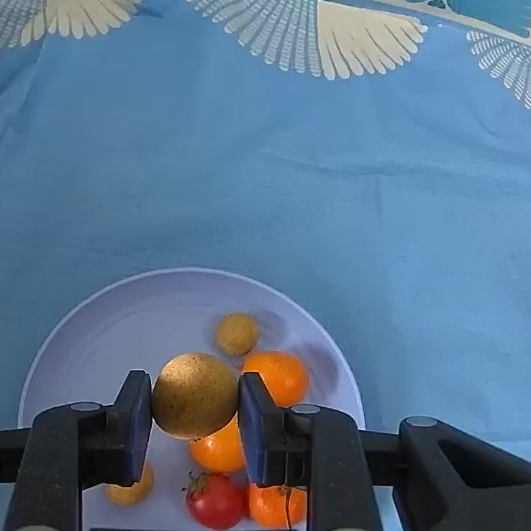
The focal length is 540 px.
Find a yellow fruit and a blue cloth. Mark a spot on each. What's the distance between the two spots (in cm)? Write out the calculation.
Yellow fruit: at (194, 396), depth ≈ 13.4 cm
Blue cloth: at (410, 204), depth ≈ 39.6 cm
Gap in the image plane ≈ 18.3 cm
Depth gap = 39.6 - 13.4 = 26.2 cm
Distance = sqrt(gap in the image plane^2 + depth gap^2) = sqrt(18.3^2 + 26.2^2) = 32.0 cm
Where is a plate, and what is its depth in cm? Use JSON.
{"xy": [150, 318], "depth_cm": 32.6}
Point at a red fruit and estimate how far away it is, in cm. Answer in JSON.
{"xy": [214, 499], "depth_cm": 26.1}
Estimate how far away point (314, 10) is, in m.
0.48
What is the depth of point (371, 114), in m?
0.44
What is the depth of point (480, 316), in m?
0.35
